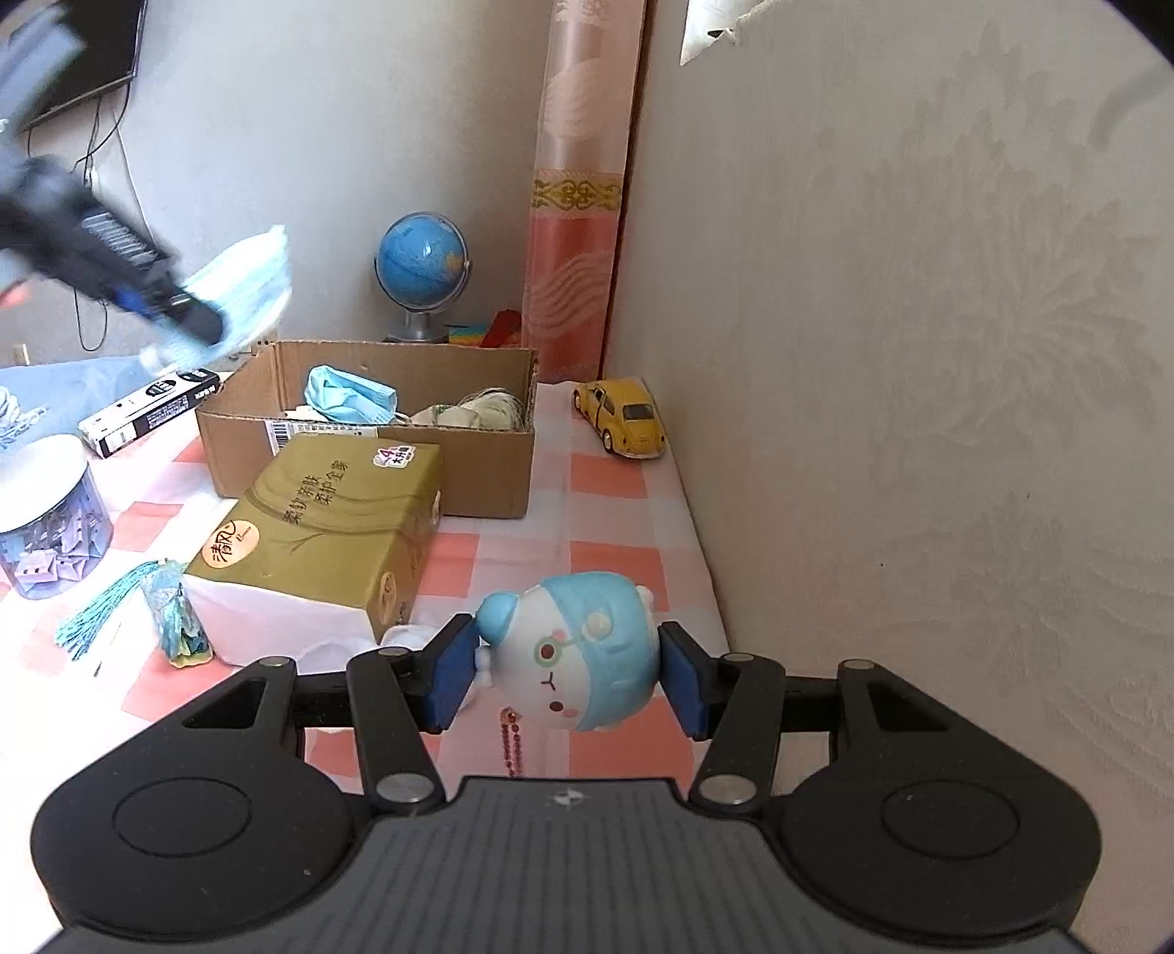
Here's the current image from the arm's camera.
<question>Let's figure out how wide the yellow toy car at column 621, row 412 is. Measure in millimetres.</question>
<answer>51</answer>
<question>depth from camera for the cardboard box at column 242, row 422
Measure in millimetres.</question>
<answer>294</answer>
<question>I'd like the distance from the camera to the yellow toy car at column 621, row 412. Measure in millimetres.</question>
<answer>426</answer>
